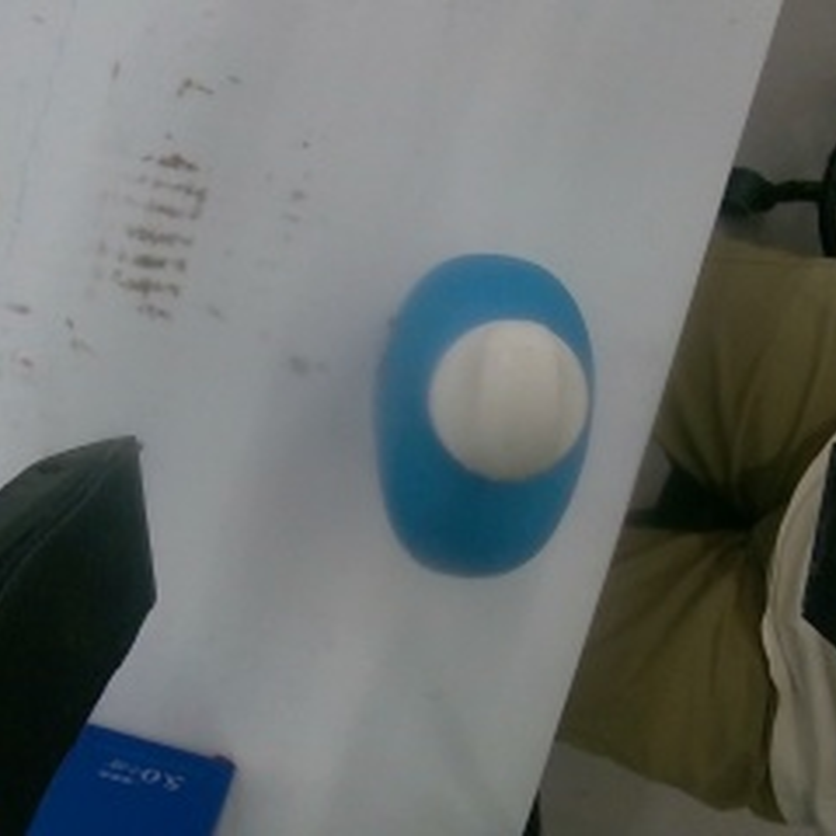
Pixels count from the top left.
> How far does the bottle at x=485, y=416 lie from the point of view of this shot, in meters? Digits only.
0.149
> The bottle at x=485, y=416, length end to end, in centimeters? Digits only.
8.0
